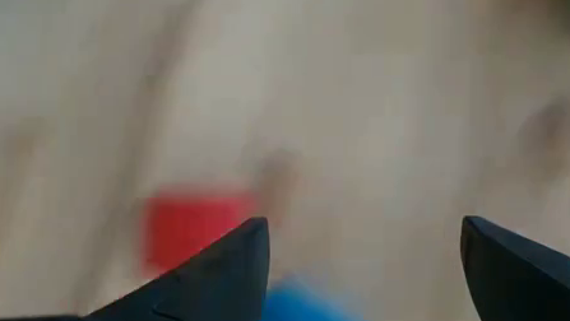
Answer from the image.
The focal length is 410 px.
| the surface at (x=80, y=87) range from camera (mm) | 178 |
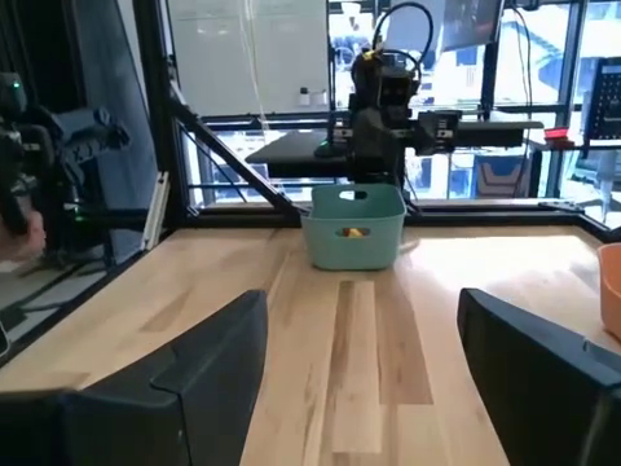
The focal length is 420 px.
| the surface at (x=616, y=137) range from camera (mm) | 2024 |
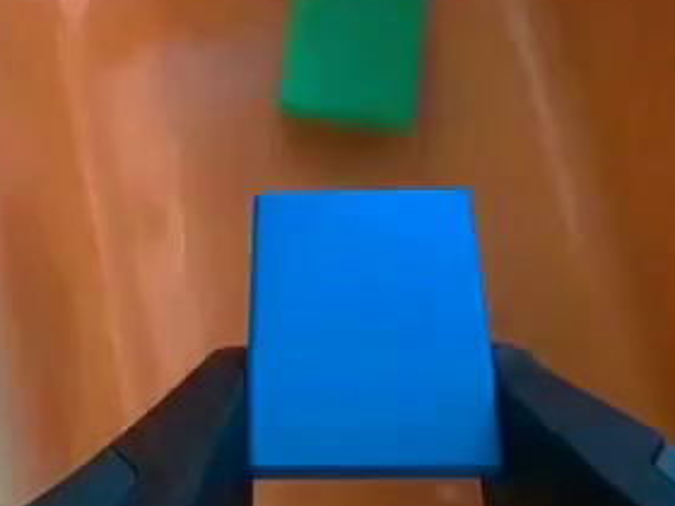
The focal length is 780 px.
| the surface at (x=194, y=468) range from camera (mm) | 71 |
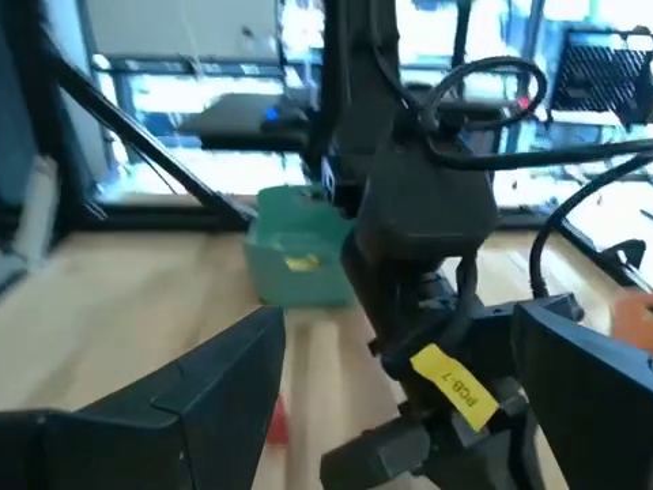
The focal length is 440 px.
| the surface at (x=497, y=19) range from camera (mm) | 3346 |
